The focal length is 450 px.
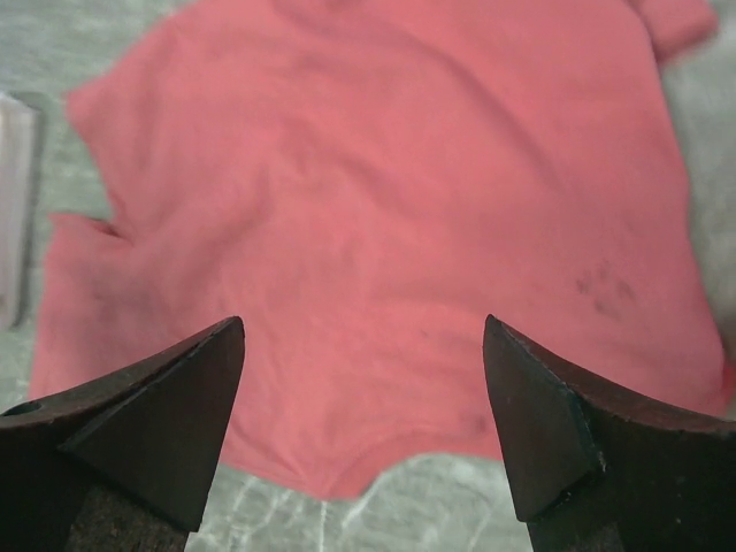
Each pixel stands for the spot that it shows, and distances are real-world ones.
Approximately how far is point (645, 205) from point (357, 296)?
0.628 feet

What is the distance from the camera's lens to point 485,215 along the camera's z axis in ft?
0.906

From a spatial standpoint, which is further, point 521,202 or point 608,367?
point 521,202

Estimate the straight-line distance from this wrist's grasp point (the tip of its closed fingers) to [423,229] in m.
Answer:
0.158

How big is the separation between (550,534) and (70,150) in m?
0.486

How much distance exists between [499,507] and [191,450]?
0.259 m

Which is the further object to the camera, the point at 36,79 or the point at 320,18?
the point at 36,79

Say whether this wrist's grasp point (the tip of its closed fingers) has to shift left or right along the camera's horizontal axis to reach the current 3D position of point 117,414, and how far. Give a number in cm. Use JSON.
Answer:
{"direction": "left", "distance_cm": 4.0}

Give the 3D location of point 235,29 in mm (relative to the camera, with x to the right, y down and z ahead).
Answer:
(-113, -194, 356)

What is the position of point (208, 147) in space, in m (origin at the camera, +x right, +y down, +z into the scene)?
(-0.138, -0.103, 0.367)

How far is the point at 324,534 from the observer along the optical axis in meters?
0.344

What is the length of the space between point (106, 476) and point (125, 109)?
1.328 feet

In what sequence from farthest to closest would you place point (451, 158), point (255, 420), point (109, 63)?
point (109, 63) → point (255, 420) → point (451, 158)

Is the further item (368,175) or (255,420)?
(255,420)

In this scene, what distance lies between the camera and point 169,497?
0.097 metres

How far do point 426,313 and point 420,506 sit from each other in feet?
0.455

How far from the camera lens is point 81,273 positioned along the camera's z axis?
16.37 inches

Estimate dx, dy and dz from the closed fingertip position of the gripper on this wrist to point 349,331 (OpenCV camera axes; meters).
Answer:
(-0.015, 0.024, 0.183)

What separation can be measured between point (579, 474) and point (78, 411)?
8.5 centimetres

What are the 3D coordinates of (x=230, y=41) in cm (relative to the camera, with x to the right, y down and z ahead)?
(-11.7, -18.5, 35.7)

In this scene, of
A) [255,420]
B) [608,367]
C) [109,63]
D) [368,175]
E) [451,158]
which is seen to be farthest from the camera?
[109,63]

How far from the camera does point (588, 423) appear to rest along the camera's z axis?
0.074 m

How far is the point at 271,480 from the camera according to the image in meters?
0.357

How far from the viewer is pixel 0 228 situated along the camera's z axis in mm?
423

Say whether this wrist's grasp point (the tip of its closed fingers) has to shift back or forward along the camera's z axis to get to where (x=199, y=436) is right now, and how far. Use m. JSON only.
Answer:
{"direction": "back", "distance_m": 0.037}

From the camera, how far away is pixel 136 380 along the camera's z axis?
0.304 feet

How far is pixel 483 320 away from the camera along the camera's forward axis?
0.943 feet
